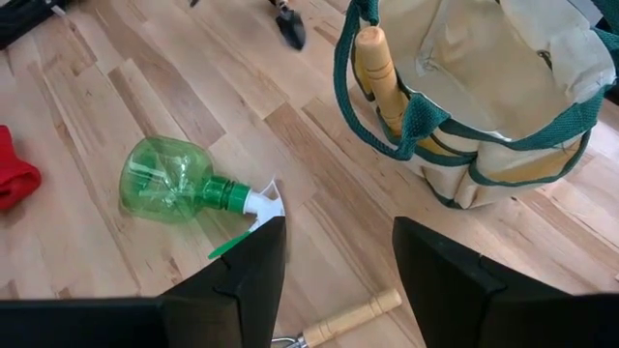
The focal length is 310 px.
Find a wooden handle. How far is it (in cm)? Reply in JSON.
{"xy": [370, 42], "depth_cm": 17.3}
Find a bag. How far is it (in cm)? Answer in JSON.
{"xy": [506, 69], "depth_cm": 28.0}
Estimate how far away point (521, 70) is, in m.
0.261
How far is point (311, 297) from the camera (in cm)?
30.4
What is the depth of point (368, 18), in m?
0.226
